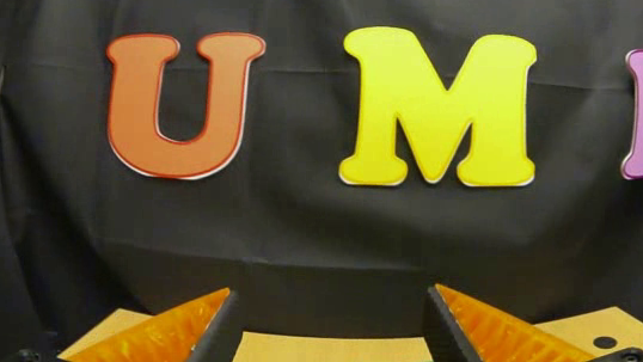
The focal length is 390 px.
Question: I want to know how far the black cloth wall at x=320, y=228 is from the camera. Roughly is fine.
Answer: 624 millimetres

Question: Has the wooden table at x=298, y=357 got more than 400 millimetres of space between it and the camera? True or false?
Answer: True

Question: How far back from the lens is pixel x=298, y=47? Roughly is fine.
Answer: 592 millimetres

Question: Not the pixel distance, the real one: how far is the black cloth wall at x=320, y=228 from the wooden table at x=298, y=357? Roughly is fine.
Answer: 259 millimetres

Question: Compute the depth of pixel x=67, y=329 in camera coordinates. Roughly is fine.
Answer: 658 millimetres

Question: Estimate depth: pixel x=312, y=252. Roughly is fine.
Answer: 629 millimetres

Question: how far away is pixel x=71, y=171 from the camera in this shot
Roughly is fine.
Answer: 611 millimetres

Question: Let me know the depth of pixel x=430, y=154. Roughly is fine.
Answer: 607 millimetres

